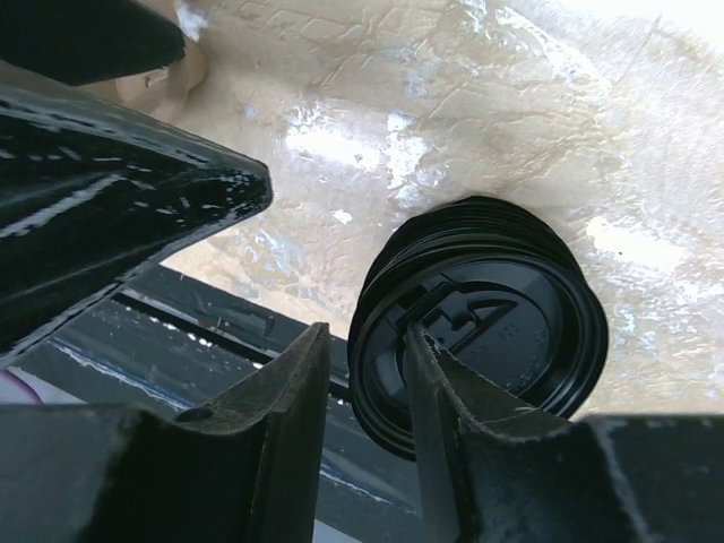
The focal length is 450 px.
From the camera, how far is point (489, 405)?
0.078 meters

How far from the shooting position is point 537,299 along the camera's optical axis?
0.508 feet

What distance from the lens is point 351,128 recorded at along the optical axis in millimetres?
205

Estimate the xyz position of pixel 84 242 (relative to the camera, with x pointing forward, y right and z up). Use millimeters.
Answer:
(91, -59, 7)

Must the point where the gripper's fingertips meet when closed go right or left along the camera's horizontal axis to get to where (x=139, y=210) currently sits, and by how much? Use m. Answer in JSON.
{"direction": "left", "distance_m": 0.048}

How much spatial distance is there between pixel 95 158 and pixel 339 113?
0.139 m

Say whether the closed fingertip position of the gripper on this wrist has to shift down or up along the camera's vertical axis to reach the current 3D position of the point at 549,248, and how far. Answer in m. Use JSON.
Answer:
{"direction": "up", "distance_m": 0.029}

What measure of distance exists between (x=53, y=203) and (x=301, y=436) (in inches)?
2.50

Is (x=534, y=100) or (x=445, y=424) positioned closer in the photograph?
(x=445, y=424)

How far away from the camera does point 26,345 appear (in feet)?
0.289

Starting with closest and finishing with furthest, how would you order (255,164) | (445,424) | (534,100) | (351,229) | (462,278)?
(445,424) → (255,164) → (462,278) → (534,100) → (351,229)

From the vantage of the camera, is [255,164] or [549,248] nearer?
[255,164]

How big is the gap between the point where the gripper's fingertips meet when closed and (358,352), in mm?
17

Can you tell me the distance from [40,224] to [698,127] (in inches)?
8.07

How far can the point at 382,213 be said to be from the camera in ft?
0.712

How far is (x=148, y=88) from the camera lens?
0.227 m

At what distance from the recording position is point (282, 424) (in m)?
0.067

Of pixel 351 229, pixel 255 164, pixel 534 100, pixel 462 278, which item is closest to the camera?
pixel 255 164

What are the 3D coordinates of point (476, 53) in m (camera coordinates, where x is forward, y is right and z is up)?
(0.177, 0.042, 0.090)

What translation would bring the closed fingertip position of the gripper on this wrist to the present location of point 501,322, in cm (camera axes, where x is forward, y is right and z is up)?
(0.9, 4.8, 0.2)

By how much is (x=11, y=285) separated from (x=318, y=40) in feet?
0.520

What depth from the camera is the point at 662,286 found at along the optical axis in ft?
0.617

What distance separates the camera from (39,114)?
0.072 metres

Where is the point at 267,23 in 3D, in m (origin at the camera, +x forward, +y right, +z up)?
(0.199, -0.047, 0.115)

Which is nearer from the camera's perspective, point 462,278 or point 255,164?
point 255,164

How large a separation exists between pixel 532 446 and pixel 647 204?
0.175 metres

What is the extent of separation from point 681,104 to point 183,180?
0.173 metres
